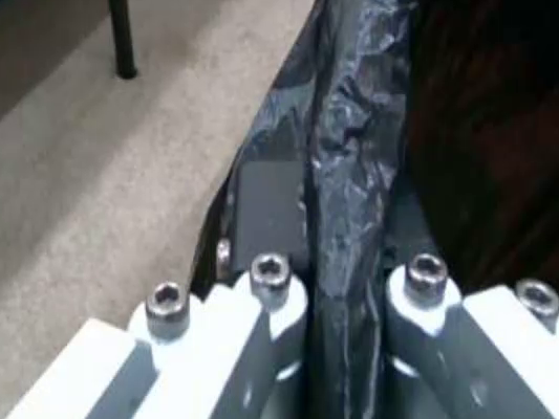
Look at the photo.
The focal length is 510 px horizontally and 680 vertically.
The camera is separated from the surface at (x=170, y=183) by 24.2 inches.
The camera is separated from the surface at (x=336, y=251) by 3.8 inches.
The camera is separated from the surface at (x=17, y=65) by 27.8 inches.
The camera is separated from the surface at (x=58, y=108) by 26.3 inches.
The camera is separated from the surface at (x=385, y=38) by 4.3 inches.
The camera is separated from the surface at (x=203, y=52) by 30.0 inches.
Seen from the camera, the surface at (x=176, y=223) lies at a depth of 23.0 inches.
